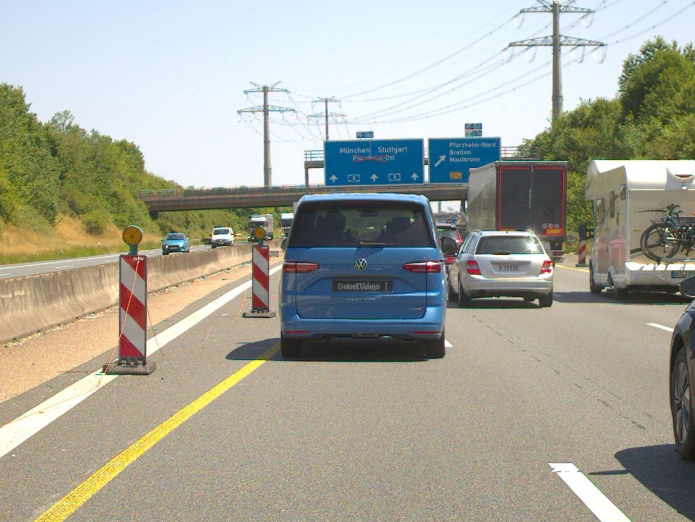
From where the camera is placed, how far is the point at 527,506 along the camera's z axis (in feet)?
34.2

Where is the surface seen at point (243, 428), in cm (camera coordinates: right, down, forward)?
(-76, 122, 1400)

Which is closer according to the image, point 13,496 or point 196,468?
point 13,496

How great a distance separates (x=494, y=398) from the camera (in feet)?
54.6

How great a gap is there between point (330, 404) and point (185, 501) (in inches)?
225

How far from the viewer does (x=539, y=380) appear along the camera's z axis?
61.2 feet

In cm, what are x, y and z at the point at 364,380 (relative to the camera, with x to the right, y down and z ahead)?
(16, 115, 1860)

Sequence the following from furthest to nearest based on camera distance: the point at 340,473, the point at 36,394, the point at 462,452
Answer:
the point at 36,394
the point at 462,452
the point at 340,473

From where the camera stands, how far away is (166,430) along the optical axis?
13893 millimetres

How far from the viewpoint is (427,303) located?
2085cm

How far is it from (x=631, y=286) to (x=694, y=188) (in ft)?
11.4

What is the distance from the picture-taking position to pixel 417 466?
470 inches

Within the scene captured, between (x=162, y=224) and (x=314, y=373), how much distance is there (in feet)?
7.07

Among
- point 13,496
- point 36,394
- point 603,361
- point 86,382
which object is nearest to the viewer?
point 13,496

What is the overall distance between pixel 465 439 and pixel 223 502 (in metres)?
3.46

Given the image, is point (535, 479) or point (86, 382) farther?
point (86, 382)

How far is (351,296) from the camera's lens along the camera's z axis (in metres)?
20.9

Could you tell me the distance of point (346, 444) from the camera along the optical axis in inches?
515

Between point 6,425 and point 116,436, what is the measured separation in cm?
119

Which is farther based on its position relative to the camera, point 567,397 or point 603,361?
point 603,361

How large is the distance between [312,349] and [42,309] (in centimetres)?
673

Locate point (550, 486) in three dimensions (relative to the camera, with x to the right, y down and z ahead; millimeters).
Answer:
(1175, 1293, 11058)

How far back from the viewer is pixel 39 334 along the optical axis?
84.7 feet
